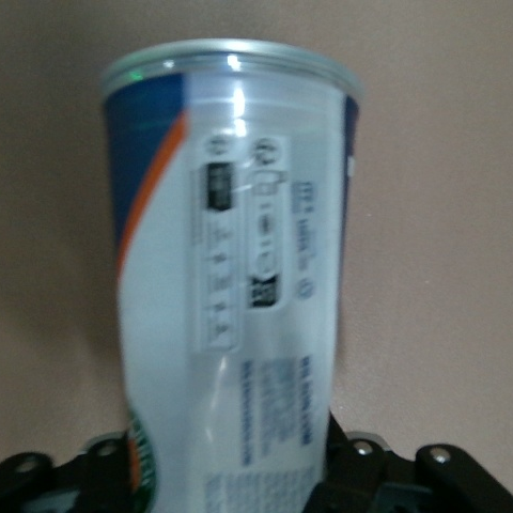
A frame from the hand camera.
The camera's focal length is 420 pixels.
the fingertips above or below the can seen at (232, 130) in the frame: Below.
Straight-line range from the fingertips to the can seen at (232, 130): 115 mm.
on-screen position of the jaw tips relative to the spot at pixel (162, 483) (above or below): Above.
